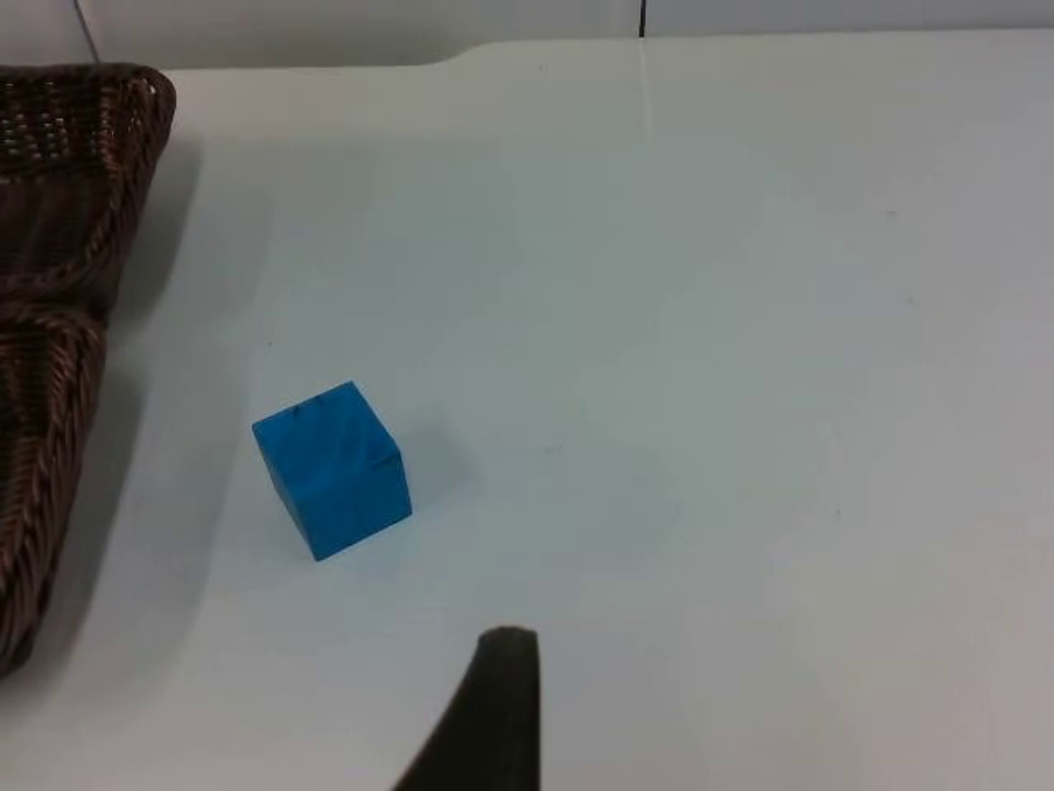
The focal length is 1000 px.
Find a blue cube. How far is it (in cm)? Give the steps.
Location: (331, 470)
Opposite edges: (303, 400), (370, 535)
Size in the image = √((370 - 303)² + (535 - 400)²) = 151 px
True size ≈ 6.8 cm
Depth = focal length × true size / size in the image = 1000 × 6.8 / 151 = 45.0 cm
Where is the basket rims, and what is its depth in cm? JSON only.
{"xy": [66, 216], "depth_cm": 58.4}
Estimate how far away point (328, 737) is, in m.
0.399
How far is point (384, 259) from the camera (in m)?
0.579
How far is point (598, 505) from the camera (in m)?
0.467
